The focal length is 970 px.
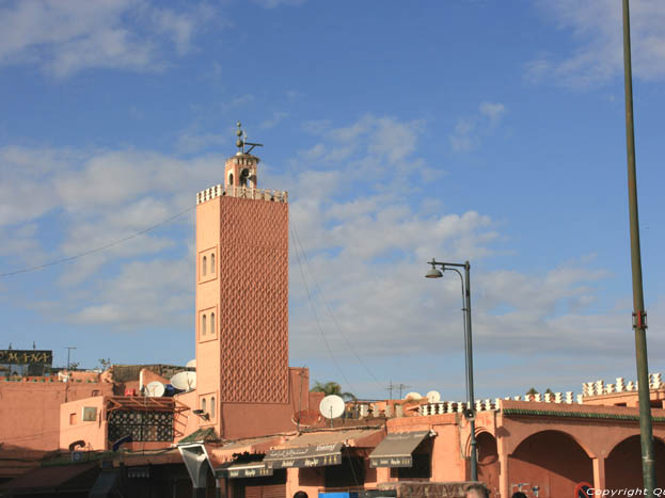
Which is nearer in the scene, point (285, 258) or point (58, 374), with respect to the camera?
point (285, 258)

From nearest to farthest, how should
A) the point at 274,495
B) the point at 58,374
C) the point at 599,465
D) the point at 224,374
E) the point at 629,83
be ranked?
the point at 629,83 → the point at 599,465 → the point at 274,495 → the point at 224,374 → the point at 58,374

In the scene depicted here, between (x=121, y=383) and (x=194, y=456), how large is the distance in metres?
18.3

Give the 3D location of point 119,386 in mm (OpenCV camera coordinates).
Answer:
(-12209, 7875, 55308)

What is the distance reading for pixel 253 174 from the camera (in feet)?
148

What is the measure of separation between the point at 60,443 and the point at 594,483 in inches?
1144

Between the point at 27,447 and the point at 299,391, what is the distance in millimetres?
16878

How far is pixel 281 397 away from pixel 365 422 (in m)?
5.78

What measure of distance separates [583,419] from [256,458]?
1265 cm

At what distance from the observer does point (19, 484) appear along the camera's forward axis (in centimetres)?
4157

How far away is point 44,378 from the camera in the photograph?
2161 inches

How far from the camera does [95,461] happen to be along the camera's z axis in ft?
135

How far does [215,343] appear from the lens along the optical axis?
42.4m

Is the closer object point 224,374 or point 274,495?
point 274,495

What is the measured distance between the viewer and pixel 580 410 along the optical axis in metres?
29.8

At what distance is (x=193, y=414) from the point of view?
143ft

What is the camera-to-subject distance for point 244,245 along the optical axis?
43.7 m

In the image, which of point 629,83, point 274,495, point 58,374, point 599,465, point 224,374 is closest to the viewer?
point 629,83

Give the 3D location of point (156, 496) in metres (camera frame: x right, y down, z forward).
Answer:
(-7.73, 10.87, 42.43)

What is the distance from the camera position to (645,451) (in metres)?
13.9

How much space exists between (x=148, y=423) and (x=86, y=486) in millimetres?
4350

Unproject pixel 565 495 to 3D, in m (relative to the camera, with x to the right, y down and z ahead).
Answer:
(7.50, 7.95, 31.09)

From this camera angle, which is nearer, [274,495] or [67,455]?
[274,495]
